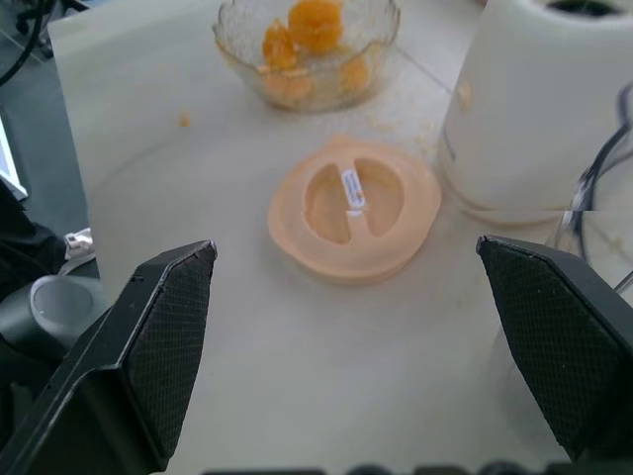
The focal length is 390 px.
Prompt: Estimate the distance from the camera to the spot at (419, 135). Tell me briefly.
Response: The spot at (419, 135) sits about 14.5 inches away.

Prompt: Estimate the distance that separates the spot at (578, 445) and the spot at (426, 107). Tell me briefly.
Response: 14.5 inches or so.

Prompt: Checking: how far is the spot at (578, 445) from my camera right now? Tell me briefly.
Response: It's roughly 2.6 inches from the lens.

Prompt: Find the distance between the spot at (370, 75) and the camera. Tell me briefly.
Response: Around 14.6 inches.

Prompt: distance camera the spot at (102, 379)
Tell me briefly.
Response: Close to 2.2 inches.

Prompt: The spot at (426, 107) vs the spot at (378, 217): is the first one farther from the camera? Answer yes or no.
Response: yes

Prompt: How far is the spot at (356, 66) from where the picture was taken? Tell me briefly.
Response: Depth: 13.7 inches.

